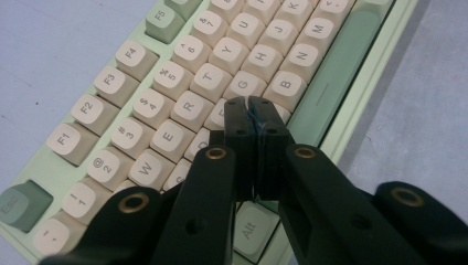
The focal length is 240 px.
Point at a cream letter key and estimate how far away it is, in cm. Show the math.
Pixel: (210, 83)
Edge pixels: (203, 95), (218, 67)
Size in the image = √((218 − 203)² + (95 − 67)²) = 32 px
Real size ≈ 1.7 cm
Distance = focal length × real size ÷ size in the image = 240 × 1.7 ÷ 32 = 12.8 cm
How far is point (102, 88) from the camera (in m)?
0.13
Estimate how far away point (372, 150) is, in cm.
13.1
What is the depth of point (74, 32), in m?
0.20
